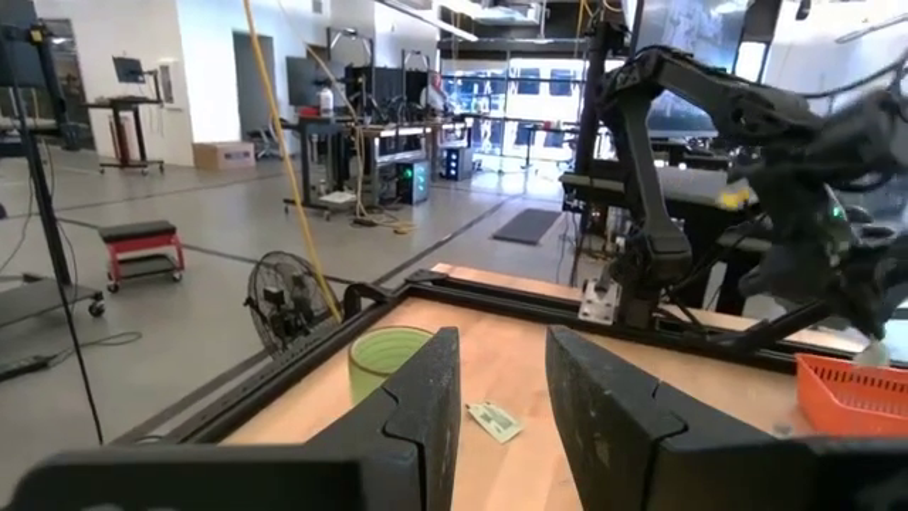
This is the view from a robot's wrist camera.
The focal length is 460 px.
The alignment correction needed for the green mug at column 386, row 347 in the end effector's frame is 8.0 centimetres to the left and 17.5 centimetres down.
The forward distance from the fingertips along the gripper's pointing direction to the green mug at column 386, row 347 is 29.3 centimetres.
